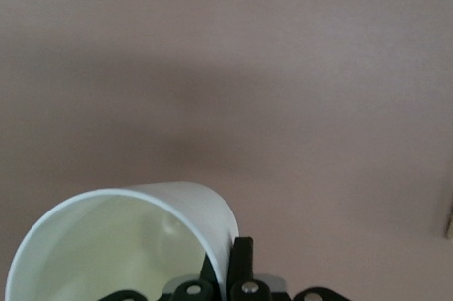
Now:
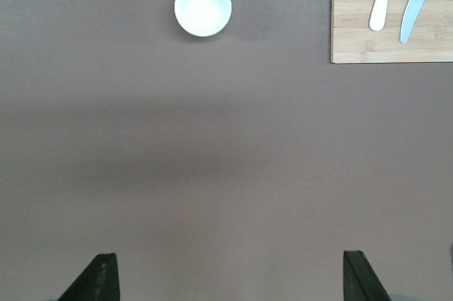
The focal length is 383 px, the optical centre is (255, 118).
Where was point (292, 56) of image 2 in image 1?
[393, 217]
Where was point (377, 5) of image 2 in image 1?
out of view
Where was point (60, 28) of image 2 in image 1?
[64, 102]
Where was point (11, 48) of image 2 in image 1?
out of view
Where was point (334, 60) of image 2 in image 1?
out of view
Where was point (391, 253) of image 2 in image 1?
out of view
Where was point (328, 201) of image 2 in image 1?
out of view
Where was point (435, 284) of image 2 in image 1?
out of view
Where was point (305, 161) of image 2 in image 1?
out of view
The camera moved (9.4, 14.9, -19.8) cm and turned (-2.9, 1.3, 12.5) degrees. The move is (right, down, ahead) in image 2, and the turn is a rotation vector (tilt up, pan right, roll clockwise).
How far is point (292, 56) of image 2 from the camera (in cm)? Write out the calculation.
In image 1: (393, 217)
Lens distortion: small
Corrected for the turn = (393, 217) rotated by (2.9, -1.3, -12.5) degrees = (398, 165)
Disparity in y = 165 - 56 = 109 px
Pixels from centre = 165 - 118 = 47 px
Depth = (focal length × move down - pixels from centre × move ahead) / disparity = (383 × 14.9 - 47 × (-19.8)) / 109 = (5706.7 - (-930.6)) / 109 = 6637.3 / 109 = 60.9 cm
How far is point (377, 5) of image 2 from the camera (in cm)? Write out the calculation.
In image 1: out of view, so can't triangulate
Estimated depth ≈ 57.1 cm
